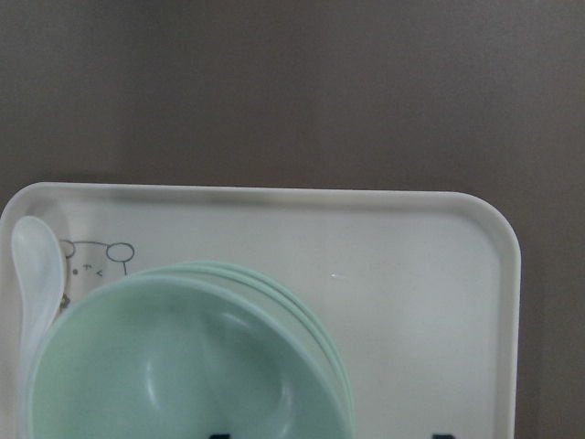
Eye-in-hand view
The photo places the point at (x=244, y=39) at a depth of 251 mm.
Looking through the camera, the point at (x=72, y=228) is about 267 mm away.
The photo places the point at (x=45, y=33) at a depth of 277 mm.
